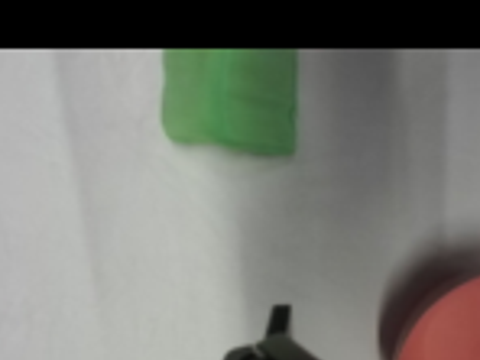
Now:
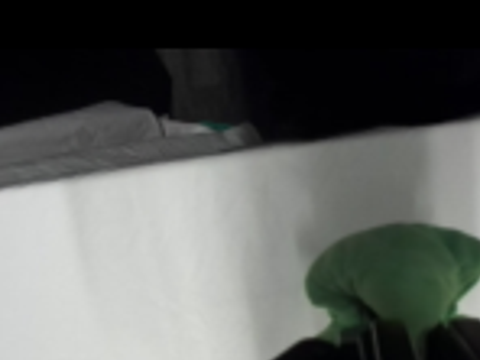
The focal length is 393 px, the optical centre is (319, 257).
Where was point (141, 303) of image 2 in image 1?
[7, 125]
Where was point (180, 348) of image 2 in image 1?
[43, 169]
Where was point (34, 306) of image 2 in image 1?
out of view
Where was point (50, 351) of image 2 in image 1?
out of view
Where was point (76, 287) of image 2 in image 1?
out of view
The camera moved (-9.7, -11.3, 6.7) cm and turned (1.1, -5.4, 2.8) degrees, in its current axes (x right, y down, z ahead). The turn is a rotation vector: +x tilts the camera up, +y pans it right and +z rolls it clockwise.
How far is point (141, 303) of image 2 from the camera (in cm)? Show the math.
Same point in image 1: (7, 125)
Lens distortion: small
Corrected for the turn = (7, 125) rotated by (-1.1, 5.4, -2.8) degrees = (60, 155)
Disparity in y = 155 − 303 = -148 px
Pixels from centre = 155 − 257 = -102 px
Depth = (focal length × move down − pixels from centre × move ahead) / disparity = (393 × (-11.3) − (-102) × 6.7) / (-148) = (-4440.9 − (-683.4)) / (-148) = -3757.5 / (-148) = 25.4 cm
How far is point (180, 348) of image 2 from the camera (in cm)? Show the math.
Same point in image 1: (43, 169)
Lens distortion: small
Corrected for the turn = (43, 169) rotated by (-1.1, 5.4, -2.8) degrees = (92, 194)
Disparity in y = 194 − 348 = -154 px
Pixels from centre = 194 − 257 = -63 px
Depth = (focal length × move down − pixels from centre × move ahead) / disparity = (393 × (-11.3) − (-63) × 6.7) / (-154) = (-4440.9 − (-422.1)) / (-154) = -4018.8 / (-154) = 26.1 cm
